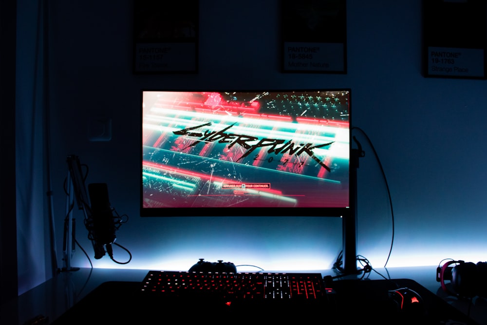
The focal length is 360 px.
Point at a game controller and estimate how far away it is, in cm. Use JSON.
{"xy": [213, 266], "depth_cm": 99.3}
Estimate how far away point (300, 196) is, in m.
1.036
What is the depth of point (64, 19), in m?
1.205
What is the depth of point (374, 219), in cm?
119.1
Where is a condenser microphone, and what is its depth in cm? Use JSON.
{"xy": [101, 219], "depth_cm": 93.9}
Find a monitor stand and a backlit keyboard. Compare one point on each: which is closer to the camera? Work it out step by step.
Monitor stand: pixel (351, 217), depth ≈ 105.7 cm
Backlit keyboard: pixel (235, 285), depth ≈ 82.8 cm
Depths: 82.8 < 105.7
Closer to the camera: backlit keyboard
